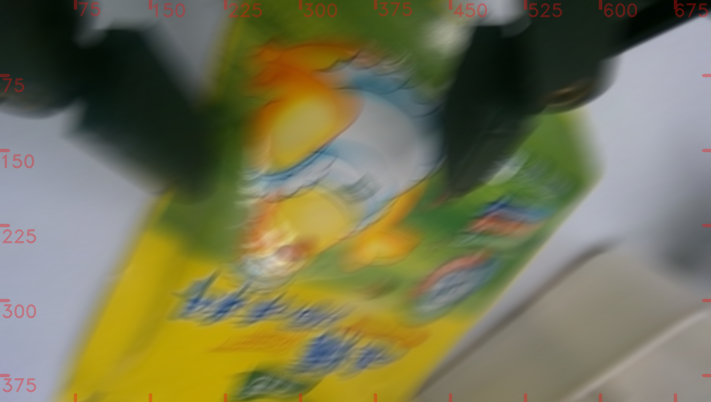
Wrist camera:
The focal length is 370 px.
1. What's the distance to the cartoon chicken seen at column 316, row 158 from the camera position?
Approx. 4.0 in
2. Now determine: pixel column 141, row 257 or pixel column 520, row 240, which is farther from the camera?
Pixel column 520, row 240
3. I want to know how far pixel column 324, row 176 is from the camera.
Approx. 4.1 in
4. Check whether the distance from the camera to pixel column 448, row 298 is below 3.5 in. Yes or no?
No
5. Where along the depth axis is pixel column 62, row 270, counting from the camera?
Approx. 4.8 in
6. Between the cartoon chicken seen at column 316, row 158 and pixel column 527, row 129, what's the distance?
Approx. 2.2 in
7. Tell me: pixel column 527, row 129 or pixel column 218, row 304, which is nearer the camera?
Pixel column 527, row 129
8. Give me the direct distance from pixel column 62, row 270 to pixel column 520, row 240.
Approx. 6.5 in
